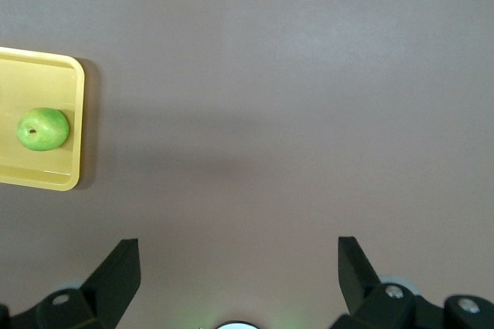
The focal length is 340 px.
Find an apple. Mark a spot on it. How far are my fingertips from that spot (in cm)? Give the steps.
Where the fingertips would meet: at (239, 243), depth: about 16.4 cm
Apple: at (44, 128), depth: about 59.9 cm
Forward = object depth - fingertip depth = 59.9 - 16.4 = 43.5 cm
Right of the fingertips: about -37.8 cm
Down from the fingertips: about -4.6 cm
Straight-line distance = sqrt(forward^2 + right^2 + down^2) = sqrt(43.5^2 + (-37.8)^2 + (-4.6)^2) = 57.8 cm
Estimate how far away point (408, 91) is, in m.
0.625
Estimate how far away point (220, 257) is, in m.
0.695
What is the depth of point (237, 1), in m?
0.616
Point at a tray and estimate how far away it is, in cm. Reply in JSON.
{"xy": [32, 176], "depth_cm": 66.9}
